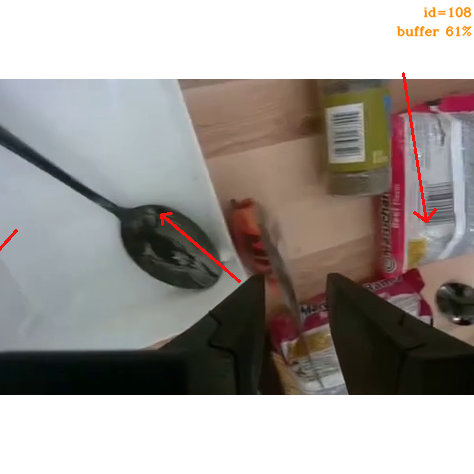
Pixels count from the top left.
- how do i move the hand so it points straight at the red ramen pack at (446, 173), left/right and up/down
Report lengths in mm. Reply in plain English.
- Approximately 113 millimeters right and 22 millimeters up.
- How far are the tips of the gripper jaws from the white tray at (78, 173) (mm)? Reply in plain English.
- My estimate: 152 millimeters.
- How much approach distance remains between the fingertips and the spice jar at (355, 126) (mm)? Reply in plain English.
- 98 millimeters in the pointing direction.
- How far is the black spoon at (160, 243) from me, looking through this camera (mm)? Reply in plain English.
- Somewhere near 189 millimeters.
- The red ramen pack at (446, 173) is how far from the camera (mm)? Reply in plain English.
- That's 216 millimeters.
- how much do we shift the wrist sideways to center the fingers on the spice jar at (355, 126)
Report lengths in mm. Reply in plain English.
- It comes to 39 millimeters right.
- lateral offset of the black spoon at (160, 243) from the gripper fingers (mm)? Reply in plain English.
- My estimate is 79 millimeters left.
